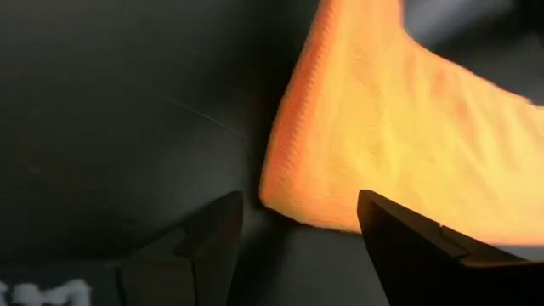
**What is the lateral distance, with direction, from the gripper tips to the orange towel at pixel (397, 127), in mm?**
69 millimeters right.

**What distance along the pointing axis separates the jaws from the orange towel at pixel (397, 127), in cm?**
Approximately 7.8 centimeters.

